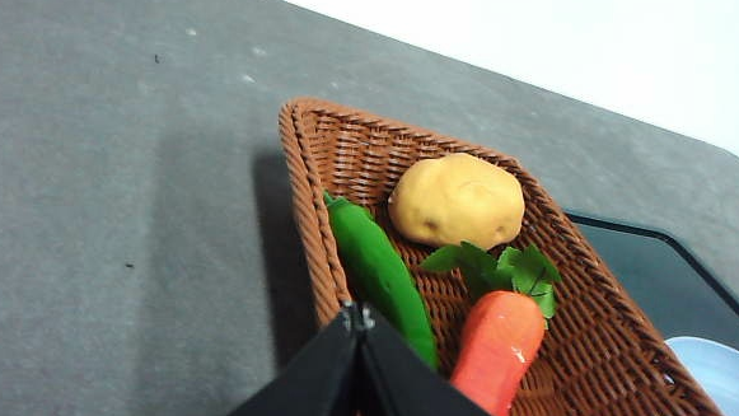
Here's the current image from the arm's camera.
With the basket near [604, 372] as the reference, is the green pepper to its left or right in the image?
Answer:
Left.
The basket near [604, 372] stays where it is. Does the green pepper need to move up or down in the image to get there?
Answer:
Down.
